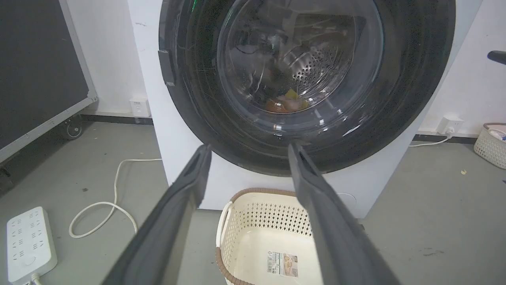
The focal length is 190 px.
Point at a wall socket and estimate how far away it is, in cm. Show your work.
Position in the image: (450, 122)
Edges: (444, 135), (455, 116)
Apparent span = √((455 − 444)² + (135 − 116)²) = 22 px
Physical span ≈ 11.1 cm
Depth = focal length × physical span ÷ apparent span = 190 × 11.1 ÷ 22 = 95.9 cm
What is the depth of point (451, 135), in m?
0.993
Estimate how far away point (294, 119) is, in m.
0.459
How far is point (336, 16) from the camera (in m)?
0.339
